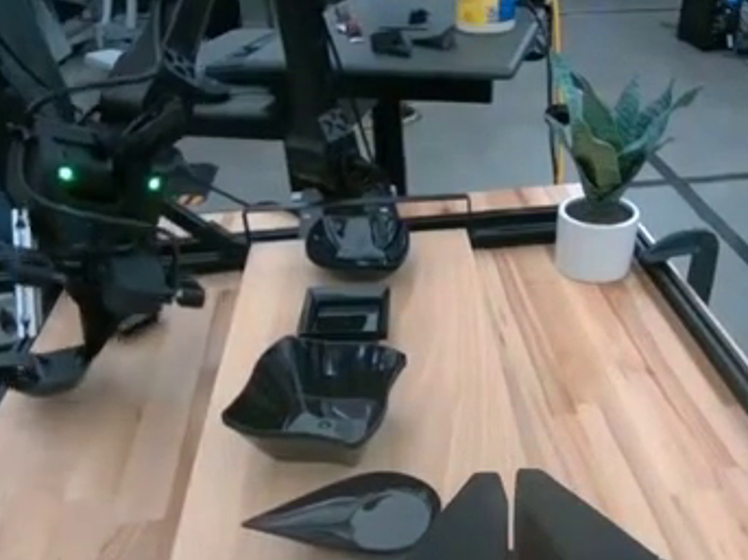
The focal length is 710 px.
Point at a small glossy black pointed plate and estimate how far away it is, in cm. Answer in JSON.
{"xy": [369, 515], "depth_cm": 35.9}
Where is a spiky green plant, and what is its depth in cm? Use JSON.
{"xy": [611, 138], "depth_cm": 74.6}
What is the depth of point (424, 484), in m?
0.376
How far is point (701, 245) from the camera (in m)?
0.857
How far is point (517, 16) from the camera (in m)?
1.286
